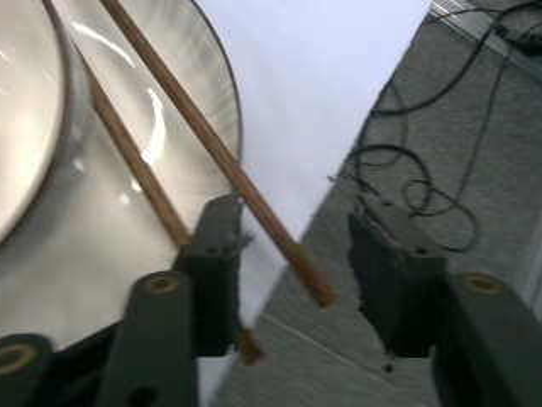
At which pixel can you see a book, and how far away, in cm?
There isn't a book in this view.
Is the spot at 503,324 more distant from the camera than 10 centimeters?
No
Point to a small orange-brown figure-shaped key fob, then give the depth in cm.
I can't find the small orange-brown figure-shaped key fob in this picture.
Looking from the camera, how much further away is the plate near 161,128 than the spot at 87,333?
That's about 2.3 centimeters.
